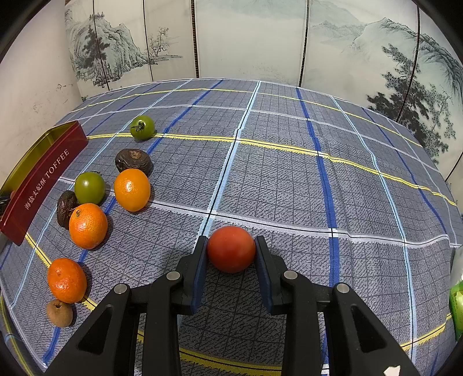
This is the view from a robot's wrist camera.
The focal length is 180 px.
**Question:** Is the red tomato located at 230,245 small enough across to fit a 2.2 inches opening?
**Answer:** Yep.

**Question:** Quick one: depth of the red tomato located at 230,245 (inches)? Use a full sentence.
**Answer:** The red tomato located at 230,245 is at a depth of 4.0 inches.

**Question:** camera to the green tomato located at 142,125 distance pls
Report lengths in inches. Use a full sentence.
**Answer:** Relative to the camera, the green tomato located at 142,125 sits at a depth of 8.0 inches.

